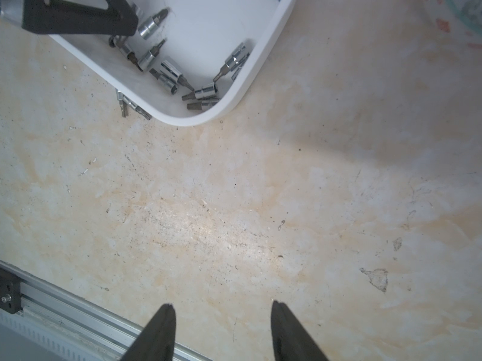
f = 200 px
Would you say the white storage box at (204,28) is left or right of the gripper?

Left

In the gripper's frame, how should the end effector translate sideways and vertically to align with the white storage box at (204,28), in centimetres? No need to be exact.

2 cm left and 13 cm up

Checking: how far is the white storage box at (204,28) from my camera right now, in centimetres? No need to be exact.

19 cm

